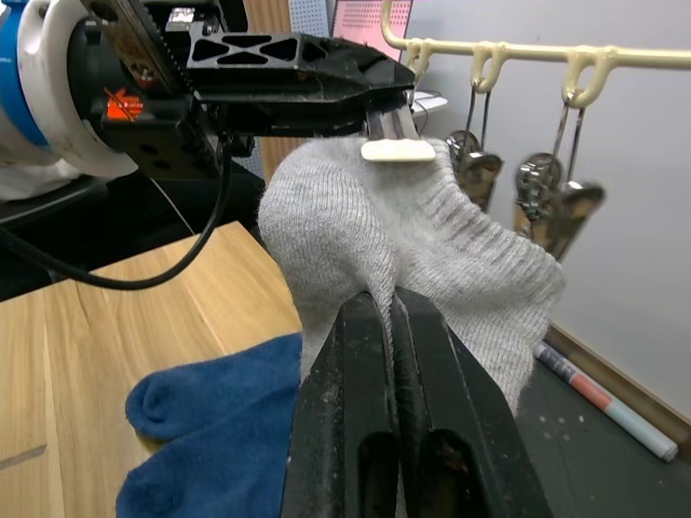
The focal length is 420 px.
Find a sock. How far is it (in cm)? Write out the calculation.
Position in the image: (432, 249)
Edge pixels: (265, 242), (561, 290)
Span in the image = √((561 − 265)² + (290 − 242)²) = 300 px
True span ≈ 8.1 cm
Depth = focal length × true span / span in the image = 420 × 8.1 / 300 = 11.3 cm
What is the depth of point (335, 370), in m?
0.07
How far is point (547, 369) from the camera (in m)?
1.06
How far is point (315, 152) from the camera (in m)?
0.12
